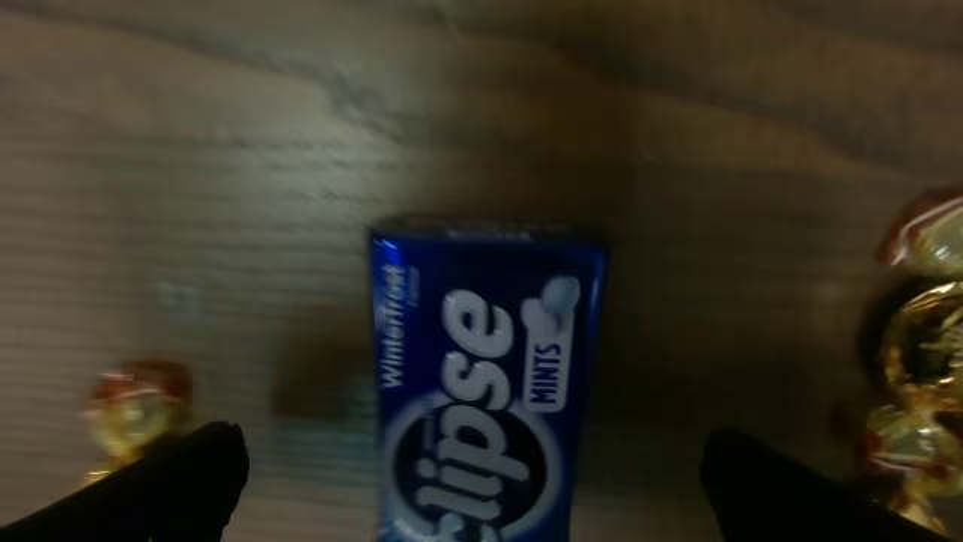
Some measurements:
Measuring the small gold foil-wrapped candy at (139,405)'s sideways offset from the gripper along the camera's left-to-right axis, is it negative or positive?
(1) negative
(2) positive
1

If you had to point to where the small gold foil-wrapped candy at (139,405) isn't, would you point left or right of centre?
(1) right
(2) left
1

